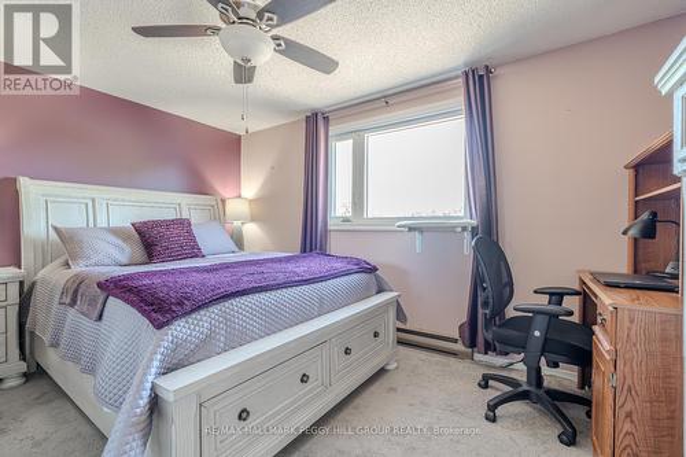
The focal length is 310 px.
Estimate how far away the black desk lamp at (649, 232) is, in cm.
144.4
